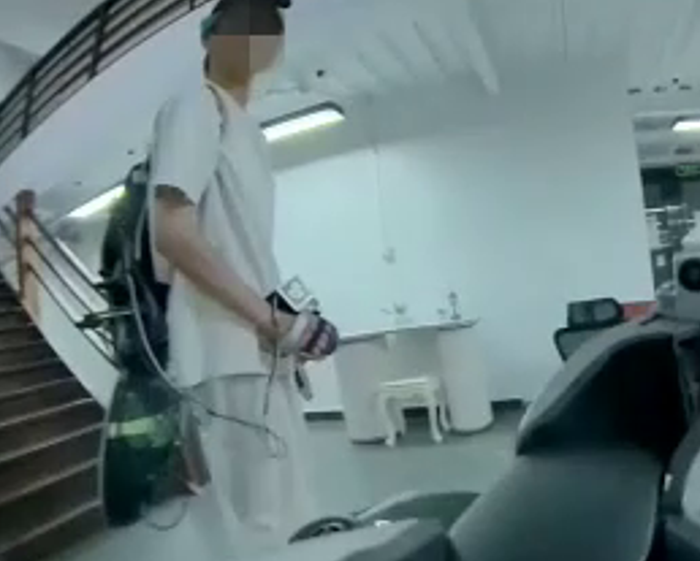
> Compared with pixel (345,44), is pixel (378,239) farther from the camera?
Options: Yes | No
Yes
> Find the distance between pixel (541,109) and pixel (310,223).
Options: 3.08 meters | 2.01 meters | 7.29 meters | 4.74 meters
2.01 meters
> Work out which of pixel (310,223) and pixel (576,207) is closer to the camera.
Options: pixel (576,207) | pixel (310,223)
pixel (576,207)
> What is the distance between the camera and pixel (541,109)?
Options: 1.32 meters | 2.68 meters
2.68 meters
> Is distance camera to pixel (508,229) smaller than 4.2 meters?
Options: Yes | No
Yes
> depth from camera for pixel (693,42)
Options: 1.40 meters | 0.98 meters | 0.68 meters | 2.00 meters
2.00 meters
